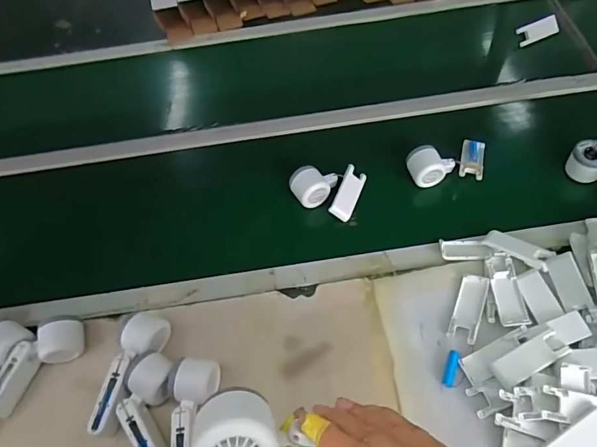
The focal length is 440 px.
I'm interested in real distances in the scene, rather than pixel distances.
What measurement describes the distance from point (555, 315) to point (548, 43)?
0.628 metres

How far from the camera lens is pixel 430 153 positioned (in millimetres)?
745

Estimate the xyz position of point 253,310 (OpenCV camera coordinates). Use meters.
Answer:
(-0.068, 0.133, 0.685)

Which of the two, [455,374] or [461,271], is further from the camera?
[461,271]

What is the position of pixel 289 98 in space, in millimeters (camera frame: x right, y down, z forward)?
(-21, -328, 1168)

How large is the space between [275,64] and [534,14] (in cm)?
60.4

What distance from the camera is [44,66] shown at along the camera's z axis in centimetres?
109.6

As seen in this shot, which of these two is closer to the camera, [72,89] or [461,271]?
[461,271]

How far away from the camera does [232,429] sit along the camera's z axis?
0.971 feet

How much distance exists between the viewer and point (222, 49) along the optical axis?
112.1cm

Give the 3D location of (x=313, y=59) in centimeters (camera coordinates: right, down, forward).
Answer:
(3.9, -41.1, 111.4)

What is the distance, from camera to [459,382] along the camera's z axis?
58.0 cm

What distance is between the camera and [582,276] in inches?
23.33

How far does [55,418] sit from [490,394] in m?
0.595

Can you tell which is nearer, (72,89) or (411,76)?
(411,76)

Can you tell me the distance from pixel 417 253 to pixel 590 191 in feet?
1.088

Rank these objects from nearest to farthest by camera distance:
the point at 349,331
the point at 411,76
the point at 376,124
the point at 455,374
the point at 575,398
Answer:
the point at 575,398 → the point at 455,374 → the point at 349,331 → the point at 376,124 → the point at 411,76

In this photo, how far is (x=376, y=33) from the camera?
1052mm

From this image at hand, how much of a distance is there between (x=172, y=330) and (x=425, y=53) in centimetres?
81.4

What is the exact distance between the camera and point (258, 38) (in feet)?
3.585

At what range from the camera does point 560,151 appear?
782 millimetres

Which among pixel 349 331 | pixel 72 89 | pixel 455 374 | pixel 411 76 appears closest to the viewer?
pixel 455 374

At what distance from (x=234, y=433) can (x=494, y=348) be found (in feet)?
1.404
